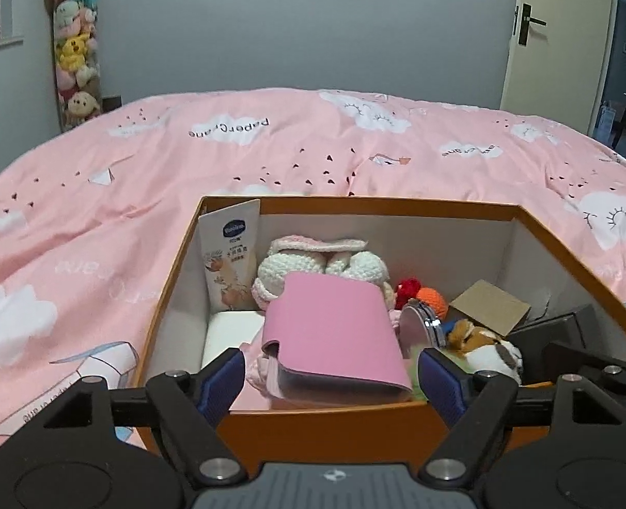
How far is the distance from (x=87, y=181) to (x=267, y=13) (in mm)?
1706

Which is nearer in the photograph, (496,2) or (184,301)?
(184,301)

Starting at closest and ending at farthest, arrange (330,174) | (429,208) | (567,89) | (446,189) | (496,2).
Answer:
(429,208) → (446,189) → (330,174) → (496,2) → (567,89)

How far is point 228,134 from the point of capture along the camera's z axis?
0.729 m

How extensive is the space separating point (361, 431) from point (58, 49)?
7.588 feet

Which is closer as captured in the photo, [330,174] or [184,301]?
[184,301]

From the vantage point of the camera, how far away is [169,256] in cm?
37.8

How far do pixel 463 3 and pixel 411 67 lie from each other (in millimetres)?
516

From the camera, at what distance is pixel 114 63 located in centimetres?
182.0

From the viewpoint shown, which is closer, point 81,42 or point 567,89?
point 81,42

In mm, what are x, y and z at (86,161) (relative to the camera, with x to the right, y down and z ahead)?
(-440, -181, 639)

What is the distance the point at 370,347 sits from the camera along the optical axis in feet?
0.687

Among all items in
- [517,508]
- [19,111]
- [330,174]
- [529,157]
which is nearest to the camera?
[517,508]

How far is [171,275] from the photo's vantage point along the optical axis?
0.695ft

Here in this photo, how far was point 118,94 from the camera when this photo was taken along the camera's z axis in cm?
193.2

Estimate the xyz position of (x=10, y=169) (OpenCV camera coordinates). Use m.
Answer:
(-0.621, -0.177, 0.592)

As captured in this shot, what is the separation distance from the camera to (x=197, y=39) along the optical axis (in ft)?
5.940

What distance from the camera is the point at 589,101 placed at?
1.930 meters

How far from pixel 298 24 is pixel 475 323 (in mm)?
2002

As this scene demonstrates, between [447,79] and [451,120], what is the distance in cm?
113.8

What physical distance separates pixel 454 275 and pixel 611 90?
4.903 metres

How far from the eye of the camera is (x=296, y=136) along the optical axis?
0.729 metres

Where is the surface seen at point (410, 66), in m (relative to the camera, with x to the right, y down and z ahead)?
(0.532, -1.055, 1.932)
